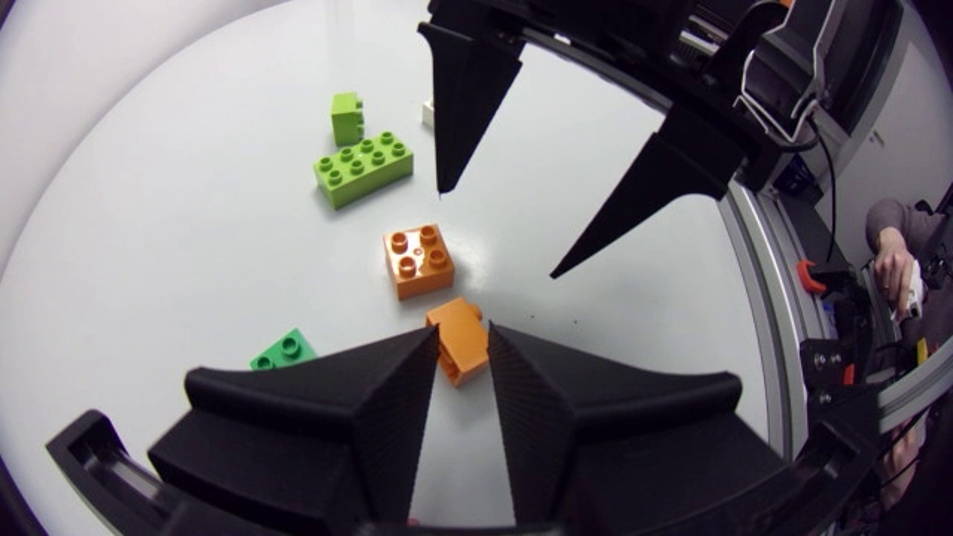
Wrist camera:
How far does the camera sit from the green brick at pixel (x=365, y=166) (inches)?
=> 8.3 inches
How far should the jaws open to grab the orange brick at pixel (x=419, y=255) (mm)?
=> 32 millimeters
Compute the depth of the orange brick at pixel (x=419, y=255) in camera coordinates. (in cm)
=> 17.7 centimeters
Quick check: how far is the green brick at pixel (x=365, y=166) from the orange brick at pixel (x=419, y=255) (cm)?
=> 7.8 centimeters
